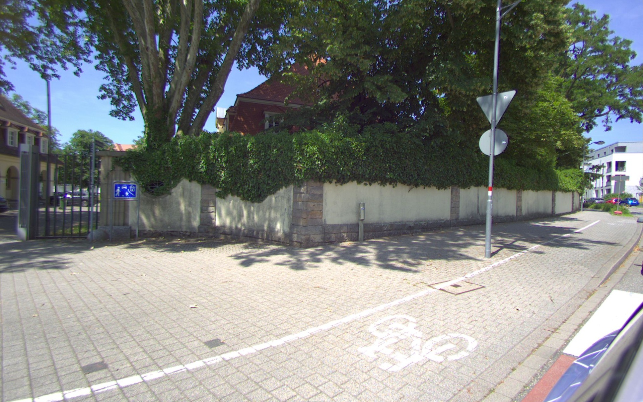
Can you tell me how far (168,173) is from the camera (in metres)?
11.3

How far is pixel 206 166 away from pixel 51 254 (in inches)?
181

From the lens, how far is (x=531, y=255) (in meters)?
7.54

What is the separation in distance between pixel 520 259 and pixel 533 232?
5164 mm

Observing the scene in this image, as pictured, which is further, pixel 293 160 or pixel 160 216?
pixel 160 216

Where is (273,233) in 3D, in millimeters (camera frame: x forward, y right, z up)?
(9871, -1297, -1035)

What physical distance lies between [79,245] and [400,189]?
32.3ft

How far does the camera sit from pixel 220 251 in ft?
27.4

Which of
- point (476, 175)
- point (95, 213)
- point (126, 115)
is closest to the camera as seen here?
point (95, 213)

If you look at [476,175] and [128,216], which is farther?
[476,175]

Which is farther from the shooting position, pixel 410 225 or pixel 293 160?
pixel 410 225

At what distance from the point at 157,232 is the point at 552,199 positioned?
20862 millimetres

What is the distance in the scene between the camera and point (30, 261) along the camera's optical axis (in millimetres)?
7274

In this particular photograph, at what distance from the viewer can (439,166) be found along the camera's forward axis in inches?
450

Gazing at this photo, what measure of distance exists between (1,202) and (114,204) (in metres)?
13.9

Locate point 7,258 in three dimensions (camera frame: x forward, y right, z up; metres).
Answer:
(7.63, -7.10, -1.36)

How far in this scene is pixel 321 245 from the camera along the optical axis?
9.03 metres

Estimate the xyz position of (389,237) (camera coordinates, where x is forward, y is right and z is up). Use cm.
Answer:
(1003, 219, -118)

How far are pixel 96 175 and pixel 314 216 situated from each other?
792 cm

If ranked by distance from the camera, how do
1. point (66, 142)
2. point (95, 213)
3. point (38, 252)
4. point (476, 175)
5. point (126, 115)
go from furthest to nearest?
point (66, 142) → point (126, 115) → point (476, 175) → point (95, 213) → point (38, 252)

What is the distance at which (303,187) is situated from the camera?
8.82 metres

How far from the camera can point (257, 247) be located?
893 centimetres

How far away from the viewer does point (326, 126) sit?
32.4 ft
